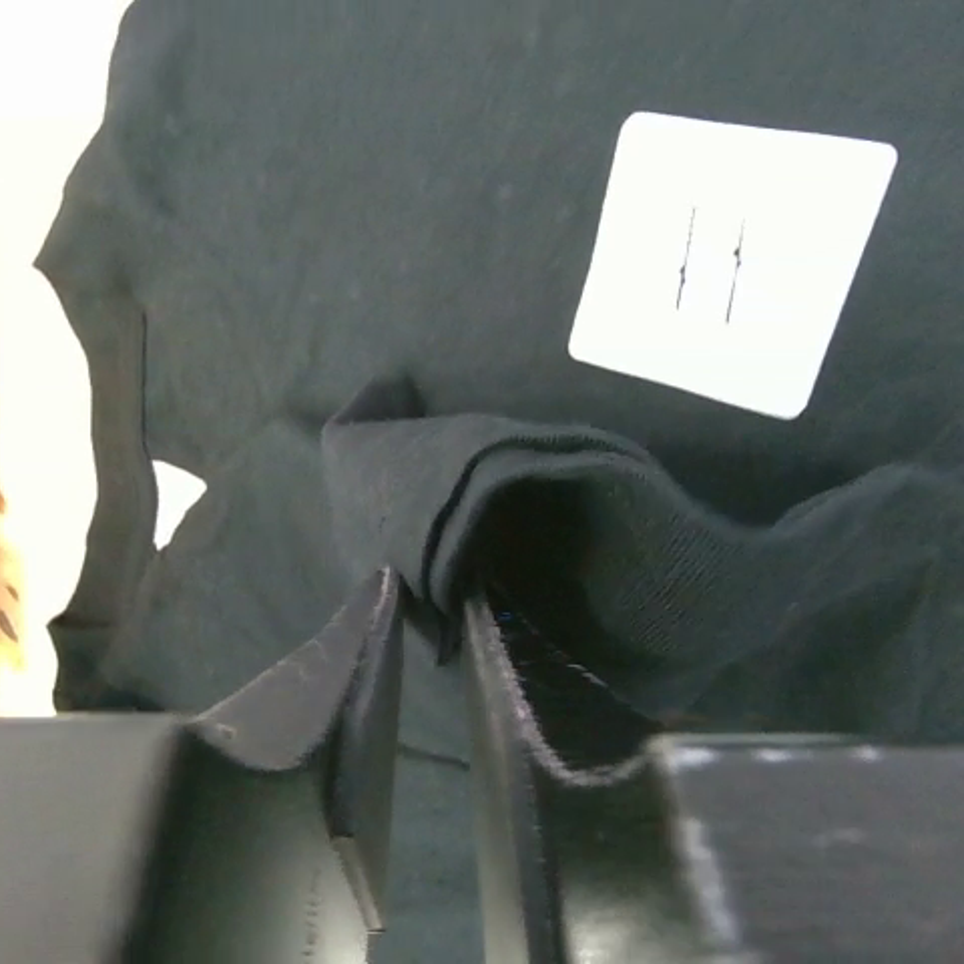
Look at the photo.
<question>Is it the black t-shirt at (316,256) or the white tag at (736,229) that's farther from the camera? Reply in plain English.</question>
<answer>In this photo, of the black t-shirt at (316,256) and the white tag at (736,229), the more distant one is the black t-shirt.</answer>
